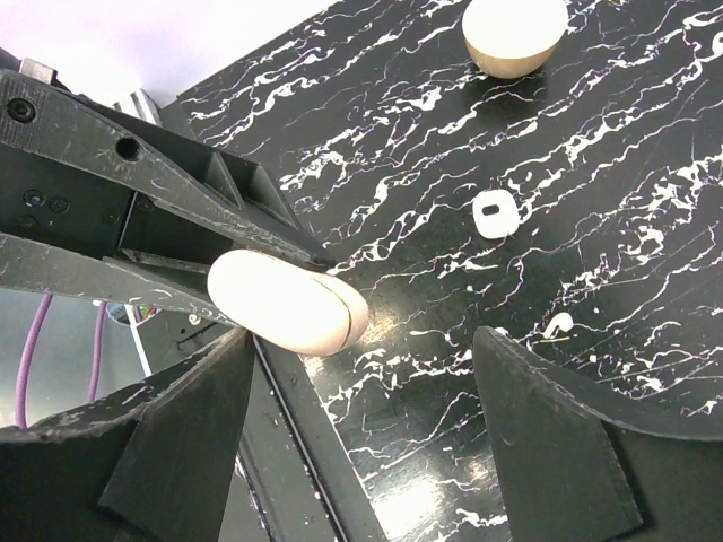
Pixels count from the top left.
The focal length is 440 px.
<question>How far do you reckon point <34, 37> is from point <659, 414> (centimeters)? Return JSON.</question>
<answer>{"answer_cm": 74.5}</answer>
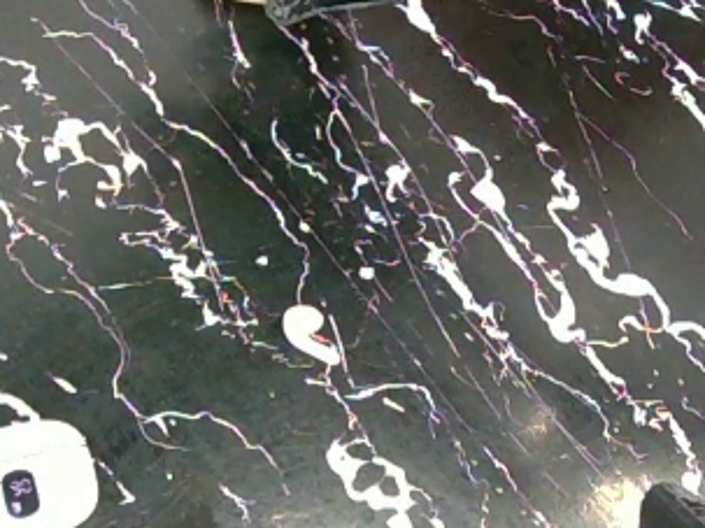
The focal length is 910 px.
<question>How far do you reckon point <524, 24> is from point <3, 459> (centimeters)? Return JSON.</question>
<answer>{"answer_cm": 34.8}</answer>
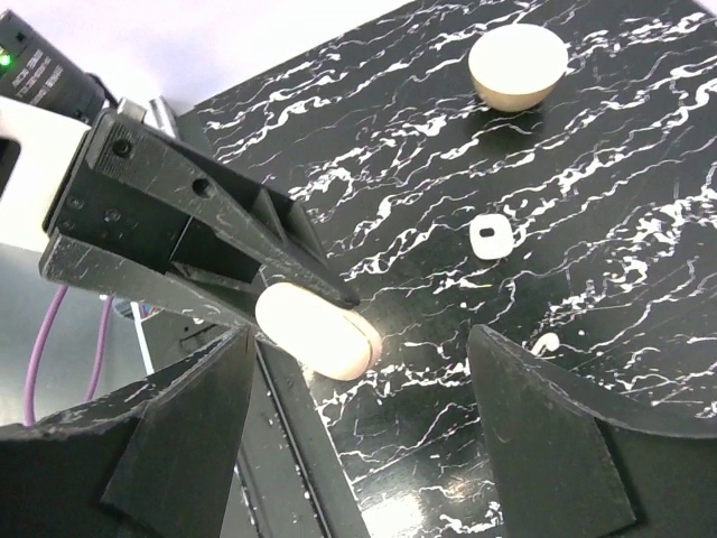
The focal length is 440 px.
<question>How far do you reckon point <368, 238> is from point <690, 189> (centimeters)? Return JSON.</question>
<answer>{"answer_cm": 38.1}</answer>
